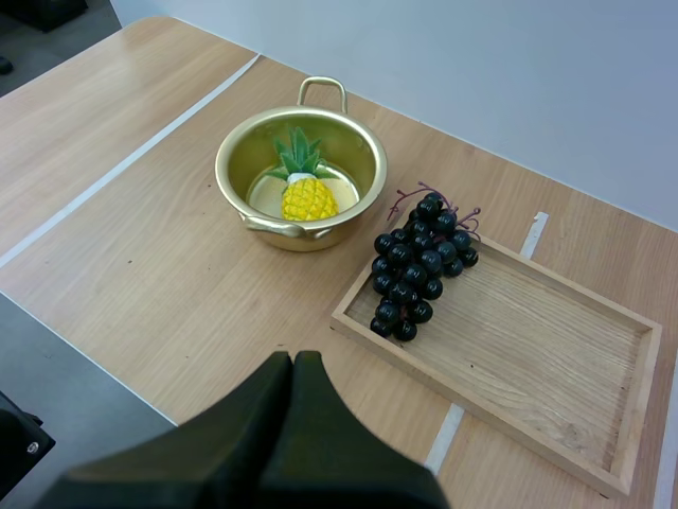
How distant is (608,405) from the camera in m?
0.349

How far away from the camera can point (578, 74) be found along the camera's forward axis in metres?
0.399

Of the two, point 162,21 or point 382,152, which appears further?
point 162,21

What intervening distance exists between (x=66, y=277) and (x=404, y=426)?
1.148ft

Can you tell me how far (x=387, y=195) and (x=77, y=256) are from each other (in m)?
0.334

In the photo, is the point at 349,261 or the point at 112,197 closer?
the point at 349,261

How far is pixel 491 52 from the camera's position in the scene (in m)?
0.429

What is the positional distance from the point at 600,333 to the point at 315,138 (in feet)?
1.140

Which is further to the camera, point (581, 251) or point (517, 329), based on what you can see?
point (581, 251)

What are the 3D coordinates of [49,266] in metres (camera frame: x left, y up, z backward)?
(0.292, -0.008, -0.405)

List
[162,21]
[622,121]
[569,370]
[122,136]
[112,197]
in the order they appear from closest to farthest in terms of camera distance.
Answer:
1. [569,370]
2. [622,121]
3. [112,197]
4. [122,136]
5. [162,21]

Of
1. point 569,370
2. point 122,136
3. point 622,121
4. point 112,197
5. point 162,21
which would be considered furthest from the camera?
point 162,21

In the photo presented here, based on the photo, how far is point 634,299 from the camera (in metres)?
0.413

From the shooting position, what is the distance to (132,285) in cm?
39.8

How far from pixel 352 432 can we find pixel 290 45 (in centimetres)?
59.6

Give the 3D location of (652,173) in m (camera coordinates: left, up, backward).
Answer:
(-0.329, 0.090, -0.430)

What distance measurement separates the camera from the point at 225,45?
616 mm

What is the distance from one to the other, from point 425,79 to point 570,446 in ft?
1.354

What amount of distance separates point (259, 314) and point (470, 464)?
223 millimetres

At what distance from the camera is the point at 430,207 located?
1.285 ft

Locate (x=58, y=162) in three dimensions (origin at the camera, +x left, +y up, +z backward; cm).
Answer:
(33.3, 11.3, -47.8)

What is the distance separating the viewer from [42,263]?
0.407m

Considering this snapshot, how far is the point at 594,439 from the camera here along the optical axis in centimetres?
33.4
